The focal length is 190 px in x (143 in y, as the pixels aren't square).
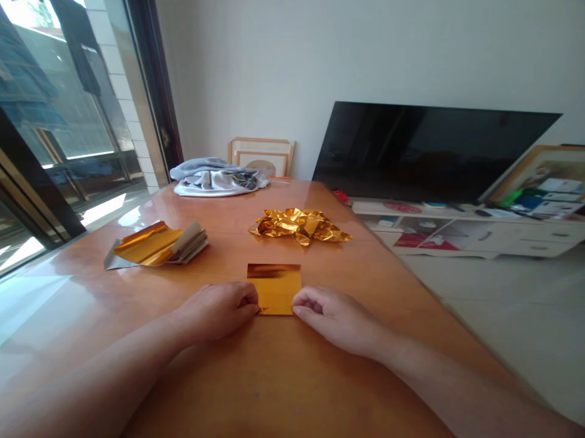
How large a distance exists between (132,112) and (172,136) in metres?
0.248

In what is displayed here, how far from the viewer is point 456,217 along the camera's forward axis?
5.473 feet

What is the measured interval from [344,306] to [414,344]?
0.078 metres

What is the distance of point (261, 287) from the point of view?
65.3cm

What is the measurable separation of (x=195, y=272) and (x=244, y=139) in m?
1.424

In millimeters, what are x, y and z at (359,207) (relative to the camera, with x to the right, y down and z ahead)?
(474, -104, 1539)

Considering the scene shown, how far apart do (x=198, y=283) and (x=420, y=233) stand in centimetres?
197.7

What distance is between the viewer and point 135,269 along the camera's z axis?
34.6cm

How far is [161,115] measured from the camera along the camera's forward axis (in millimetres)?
1010

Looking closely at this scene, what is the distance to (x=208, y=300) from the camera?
229mm

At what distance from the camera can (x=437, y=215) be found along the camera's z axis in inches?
64.89

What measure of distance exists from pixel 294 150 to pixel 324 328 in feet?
5.130

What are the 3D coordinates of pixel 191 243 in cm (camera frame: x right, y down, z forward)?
(-21.2, 6.8, 37.5)

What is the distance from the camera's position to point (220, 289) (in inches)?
10.03

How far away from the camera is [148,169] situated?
4.144ft

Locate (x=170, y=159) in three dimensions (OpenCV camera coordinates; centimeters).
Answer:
(-79.9, -52.0, 116.8)

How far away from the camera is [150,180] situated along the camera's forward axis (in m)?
1.316
